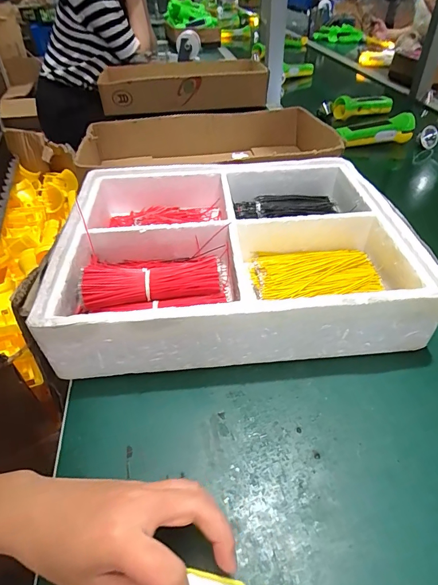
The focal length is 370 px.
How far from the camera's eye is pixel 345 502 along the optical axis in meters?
0.27

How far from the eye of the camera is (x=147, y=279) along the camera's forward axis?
0.37 meters

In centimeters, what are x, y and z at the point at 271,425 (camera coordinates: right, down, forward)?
(4.7, 11.9, 32.6)

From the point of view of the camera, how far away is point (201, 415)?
33.7 centimetres

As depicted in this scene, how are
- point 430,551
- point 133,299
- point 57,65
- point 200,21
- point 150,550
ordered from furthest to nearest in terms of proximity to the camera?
point 200,21 > point 57,65 > point 133,299 > point 430,551 > point 150,550

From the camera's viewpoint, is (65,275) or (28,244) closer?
(65,275)

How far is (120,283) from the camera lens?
362 mm

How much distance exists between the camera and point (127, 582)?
0.22 meters

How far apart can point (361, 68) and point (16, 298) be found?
138.1 cm

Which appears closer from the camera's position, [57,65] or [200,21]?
[57,65]

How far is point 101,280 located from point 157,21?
6.046 feet

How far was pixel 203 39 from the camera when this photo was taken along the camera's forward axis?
1.52 metres

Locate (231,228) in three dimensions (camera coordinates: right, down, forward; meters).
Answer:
(0.015, -0.073, 0.435)

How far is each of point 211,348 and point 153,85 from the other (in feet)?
2.53

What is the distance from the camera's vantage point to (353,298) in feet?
1.07

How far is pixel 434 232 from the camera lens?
43.55 inches

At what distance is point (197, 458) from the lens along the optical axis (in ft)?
1.01

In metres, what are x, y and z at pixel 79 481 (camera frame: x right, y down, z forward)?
(-0.100, 0.136, 0.265)

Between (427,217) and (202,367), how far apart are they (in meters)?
1.04

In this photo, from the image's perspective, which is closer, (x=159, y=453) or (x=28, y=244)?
(x=159, y=453)

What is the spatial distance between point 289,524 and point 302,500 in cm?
2.0

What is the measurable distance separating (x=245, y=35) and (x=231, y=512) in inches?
78.75

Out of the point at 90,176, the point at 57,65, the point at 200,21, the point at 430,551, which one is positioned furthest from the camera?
the point at 200,21
